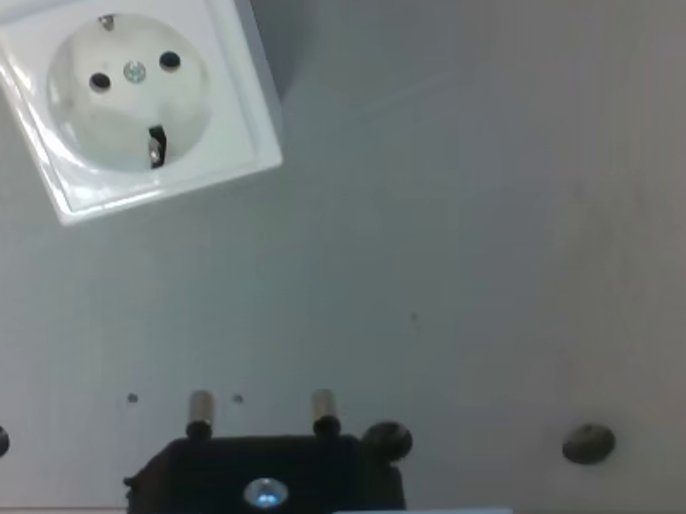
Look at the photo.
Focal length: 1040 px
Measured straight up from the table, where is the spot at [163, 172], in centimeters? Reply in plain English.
The spot at [163, 172] is 5.1 cm above the table.
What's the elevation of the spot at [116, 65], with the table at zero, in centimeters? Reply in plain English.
Measured up from the table, the spot at [116, 65] is at 3.5 cm.
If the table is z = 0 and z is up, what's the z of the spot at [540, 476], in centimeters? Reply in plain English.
Relative to the table, the height of the spot at [540, 476] is 0.0 cm.
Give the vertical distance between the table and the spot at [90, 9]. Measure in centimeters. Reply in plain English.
Relative to the table, the height of the spot at [90, 9] is 5.2 cm.
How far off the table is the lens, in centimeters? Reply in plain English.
The lens's height over the table is 29.3 cm.
